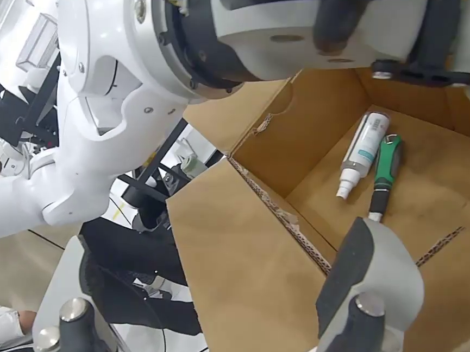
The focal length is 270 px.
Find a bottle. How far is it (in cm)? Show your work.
Pixel: (358, 158)
Edges: (341, 197), (379, 113)
Size in pixels = √((379 − 341)² + (197 − 113)²) = 92 px
Real size ≈ 13.8 cm
Distance from the camera = focal length × real size / size in pixels = 270 × 13.8 / 92 = 40.5 cm
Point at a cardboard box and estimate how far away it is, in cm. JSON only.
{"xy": [259, 226], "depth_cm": 28.8}
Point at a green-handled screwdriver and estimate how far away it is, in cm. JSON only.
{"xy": [390, 148], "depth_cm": 36.6}
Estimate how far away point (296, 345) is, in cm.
19.7
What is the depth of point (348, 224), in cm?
39.0
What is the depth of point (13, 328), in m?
0.93
